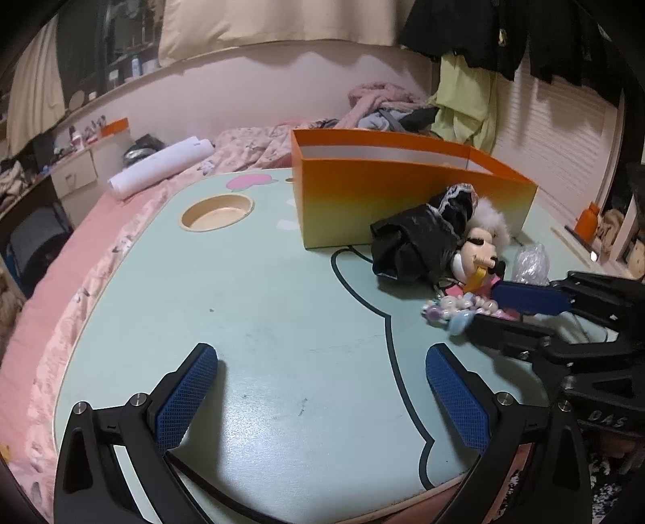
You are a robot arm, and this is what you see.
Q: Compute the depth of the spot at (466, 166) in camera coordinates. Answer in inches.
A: Maybe 10.7 inches.
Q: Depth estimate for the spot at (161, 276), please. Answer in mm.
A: That's 158 millimeters.
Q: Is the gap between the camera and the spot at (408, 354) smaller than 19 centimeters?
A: yes
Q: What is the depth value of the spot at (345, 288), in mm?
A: Looks like 155 millimeters.
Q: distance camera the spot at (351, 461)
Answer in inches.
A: Depth: 3.2 inches.
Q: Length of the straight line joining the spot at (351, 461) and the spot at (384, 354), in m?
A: It comes to 0.056 meters.
